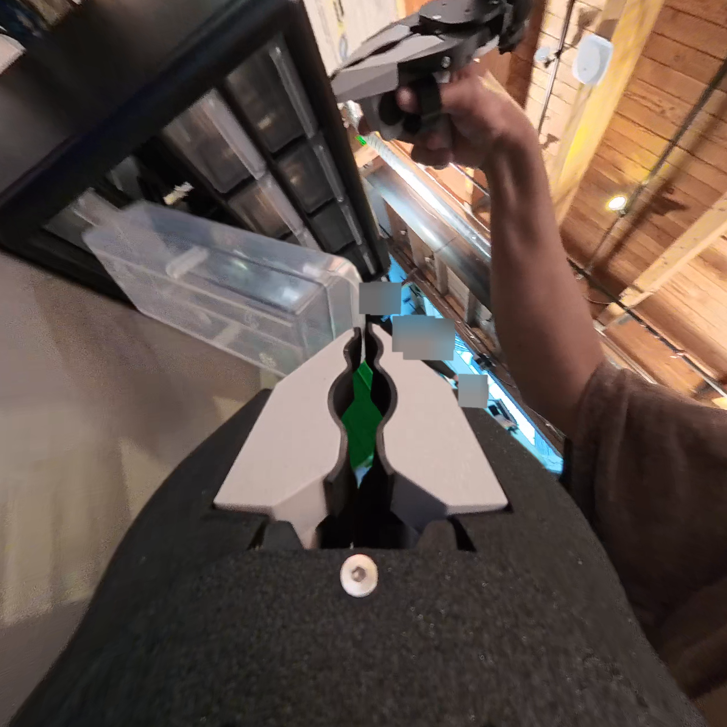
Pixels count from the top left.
Input: Between the cabinet seen at (130,130) and the grey tabletop seen at (78,393), how far is it, in m? Just the number.
Output: 0.141
Input: Give me the depth of the cabinet seen at (130,130). Answer in m. Just the number.
Output: 0.159
Input: Does the grey tabletop seen at (78,393) sit beyond the 0.093 m mark from the camera?
Output: Yes
Input: The spot at pixel (325,302) is it farther from camera than the spot at pixel (420,116)?
Output: No
Input: How far apart are the spot at pixel (420,116) and the spot at pixel (631,258) in real space, point to point, in m? Just the number.
Output: 4.132
Input: What's the camera's distance to the spot at pixel (631,258), in m? Just the number.
Output: 3.200
